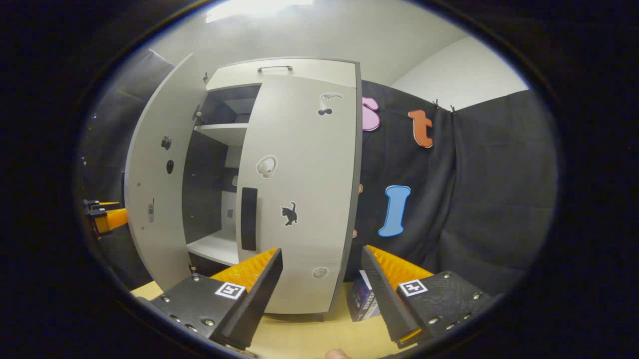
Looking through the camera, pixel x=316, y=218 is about 36.5 cm away.
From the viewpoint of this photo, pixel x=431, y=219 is 72.4 cm away.
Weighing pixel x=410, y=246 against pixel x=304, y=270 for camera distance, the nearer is pixel x=304, y=270.
